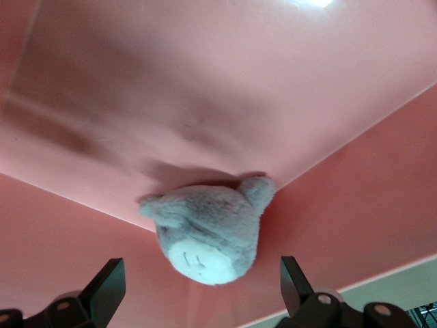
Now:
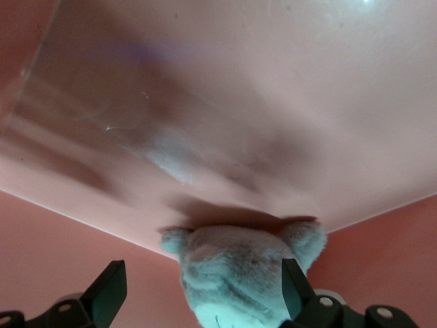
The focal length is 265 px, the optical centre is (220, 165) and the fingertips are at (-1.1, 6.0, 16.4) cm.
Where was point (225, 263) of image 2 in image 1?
[185, 205]
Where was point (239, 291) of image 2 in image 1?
[198, 225]
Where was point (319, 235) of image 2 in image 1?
[266, 184]
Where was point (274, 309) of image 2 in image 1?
[228, 237]
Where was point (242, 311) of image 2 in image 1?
[202, 242]
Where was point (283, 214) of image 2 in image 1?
[238, 172]
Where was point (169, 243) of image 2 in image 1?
[145, 208]
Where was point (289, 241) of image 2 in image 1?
[242, 191]
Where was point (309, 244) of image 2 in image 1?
[258, 191]
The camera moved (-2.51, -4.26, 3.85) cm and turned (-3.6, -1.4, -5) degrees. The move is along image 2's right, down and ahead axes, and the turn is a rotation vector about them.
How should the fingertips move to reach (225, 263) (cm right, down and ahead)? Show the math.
Same point in image 1: (185, 205)
Lens distortion: small
With the camera's turn undone = (185, 205) rotated by (3.6, 1.4, 5) degrees = (189, 185)
Disparity in y = 185 - 263 = -78 px
Pixels from centre = 185 - 165 = 20 px
Depth = (focal length · move down - pixels from centre · move ahead) / disparity = (265 · (-4.26) - 20 · 3.85) / (-78) = (-1128.9 - 77) / (-78) = -1205.9 / (-78) = 15.5 cm
Right of the camera = (x - centre x) · depth / focal length = (225 - 220) · 15.5 / 265 = 0.3 cm
Down from the camera = (y - centre y) · depth / focal length = (263 - 165) · 15.5 / 265 = 5.7 cm
From the fingertips = (right, down, depth) - fingertips = (0.3, 5.7, 15.5) - (-1.1, 6.0, 16.4) = (1.4, -0.3, -0.9) cm
Would the fingertips close on that exact spot? yes
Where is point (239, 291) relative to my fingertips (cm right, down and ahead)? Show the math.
Same point in image 1: (198, 225)
Lens distortion: small
With the camera's turn undone = (198, 225) rotated by (3.6, 1.4, 5) degrees = (200, 206)
Disparity in y = 206 - 291 = -85 px
Pixels from centre = 206 - 165 = 41 px
Depth = (focal length · move down - pixels from centre · move ahead) / disparity = (265 · (-4.26) - 41 · 3.85) / (-85) = (-1128.9 - 157.85) / (-85) = -1286.75 / (-85) = 15.1 cm
Right of the camera = (x - centre x) · depth / focal length = (239 - 220) · 15.1 / 265 = 1.1 cm
Down from the camera = (y - centre y) · depth / focal length = (291 - 165) · 15.1 / 265 = 7.2 cm
From the fingertips = (right, down, depth) - fingertips = (1.1, 7.2, 15.1) - (-1.1, 6.0, 16.4) = (2.2, 1.2, -1.3) cm
Would the fingertips close on that exact spot? maybe
